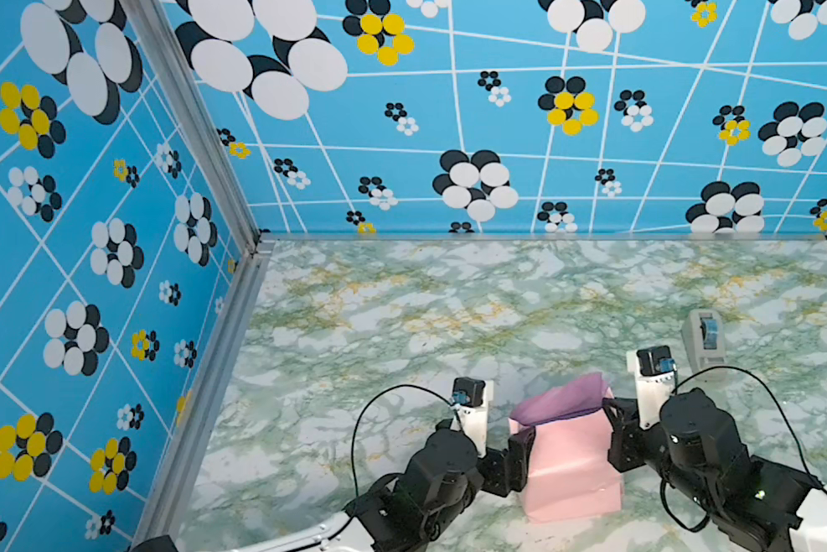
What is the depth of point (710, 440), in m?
0.585
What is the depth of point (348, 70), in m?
1.004
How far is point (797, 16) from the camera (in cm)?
92.8
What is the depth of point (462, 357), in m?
1.055
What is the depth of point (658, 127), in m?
1.088
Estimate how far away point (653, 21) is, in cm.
94.2
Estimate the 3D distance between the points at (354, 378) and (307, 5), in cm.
58.3
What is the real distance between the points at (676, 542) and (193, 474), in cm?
71.6
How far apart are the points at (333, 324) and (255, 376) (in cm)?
15.5
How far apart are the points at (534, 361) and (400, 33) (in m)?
0.568
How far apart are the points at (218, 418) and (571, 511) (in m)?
0.572
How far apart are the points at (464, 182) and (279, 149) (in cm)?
33.9
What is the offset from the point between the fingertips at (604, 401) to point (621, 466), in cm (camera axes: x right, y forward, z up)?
0.4, -9.5, -5.9
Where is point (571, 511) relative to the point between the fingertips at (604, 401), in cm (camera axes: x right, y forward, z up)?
-3.8, 5.5, -16.4
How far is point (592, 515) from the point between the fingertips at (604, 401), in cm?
18.4
